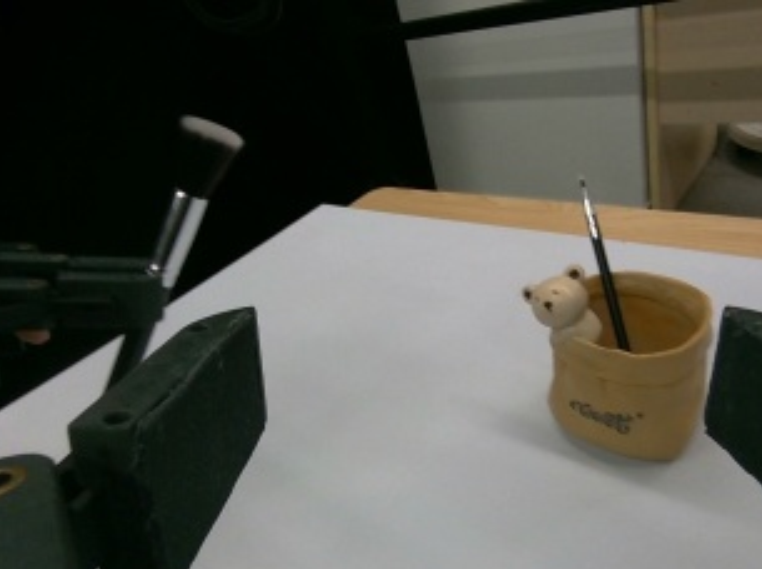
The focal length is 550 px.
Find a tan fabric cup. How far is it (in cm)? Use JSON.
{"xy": [625, 398], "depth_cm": 26.1}
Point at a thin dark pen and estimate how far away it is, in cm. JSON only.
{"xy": [590, 213], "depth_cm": 30.2}
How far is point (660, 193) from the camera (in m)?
1.55
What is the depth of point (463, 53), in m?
1.62
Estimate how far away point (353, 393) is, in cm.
39.0
